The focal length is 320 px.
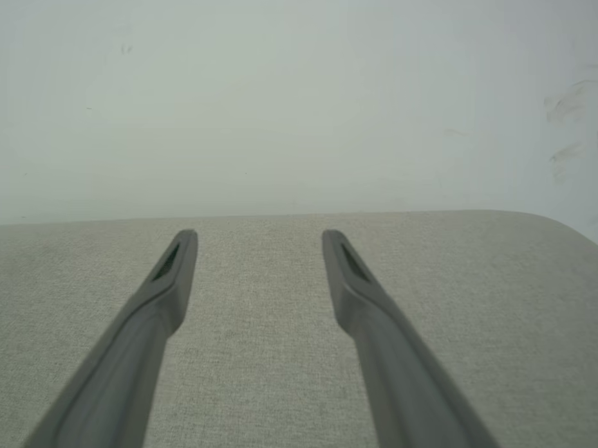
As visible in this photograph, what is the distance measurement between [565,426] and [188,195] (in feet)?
1.969

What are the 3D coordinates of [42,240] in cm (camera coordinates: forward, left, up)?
(42.2, 38.6, -2.5)

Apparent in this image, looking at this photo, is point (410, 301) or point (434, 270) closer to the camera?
point (410, 301)

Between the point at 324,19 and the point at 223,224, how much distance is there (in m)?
0.350

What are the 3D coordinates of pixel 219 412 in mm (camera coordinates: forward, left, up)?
(212, 55, -131)

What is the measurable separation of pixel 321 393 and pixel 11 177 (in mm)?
781

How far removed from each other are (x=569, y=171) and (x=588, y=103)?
12.2 centimetres

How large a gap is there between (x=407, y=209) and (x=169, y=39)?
52.9cm

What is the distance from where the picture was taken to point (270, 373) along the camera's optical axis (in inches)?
9.35

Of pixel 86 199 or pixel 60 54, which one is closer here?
pixel 60 54

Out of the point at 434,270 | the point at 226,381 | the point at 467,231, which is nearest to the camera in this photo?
the point at 226,381

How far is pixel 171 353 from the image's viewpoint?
249mm

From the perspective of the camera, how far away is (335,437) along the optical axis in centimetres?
20.5

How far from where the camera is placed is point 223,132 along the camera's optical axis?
562mm

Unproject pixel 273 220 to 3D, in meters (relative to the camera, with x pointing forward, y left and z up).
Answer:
(0.455, 0.037, 0.005)

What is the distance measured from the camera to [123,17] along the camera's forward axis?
18.40 inches

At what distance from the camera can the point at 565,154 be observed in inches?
23.89

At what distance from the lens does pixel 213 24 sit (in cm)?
48.0

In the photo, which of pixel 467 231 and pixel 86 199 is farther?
pixel 86 199

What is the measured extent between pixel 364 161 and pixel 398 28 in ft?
0.700

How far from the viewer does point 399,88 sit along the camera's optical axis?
0.539m

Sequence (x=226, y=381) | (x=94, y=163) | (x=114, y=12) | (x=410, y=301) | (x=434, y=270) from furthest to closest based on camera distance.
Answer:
(x=94, y=163)
(x=114, y=12)
(x=434, y=270)
(x=410, y=301)
(x=226, y=381)

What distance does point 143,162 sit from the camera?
58.8 cm
